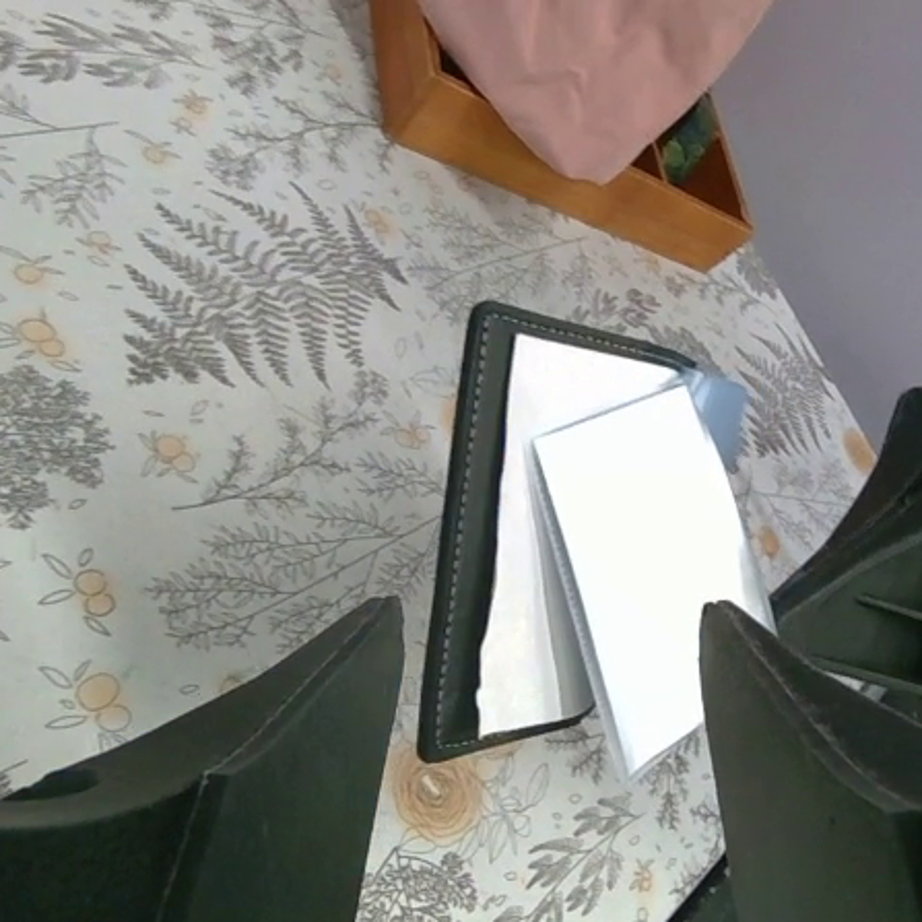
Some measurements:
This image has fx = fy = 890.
(1) If the image were rotated a full 360 degrees, which side would the white page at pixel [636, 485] be on, right or left?
Solution: Right.
(2) Could the gripper sweep through the whole left half of the photo and hit the white page?
Solution: No.
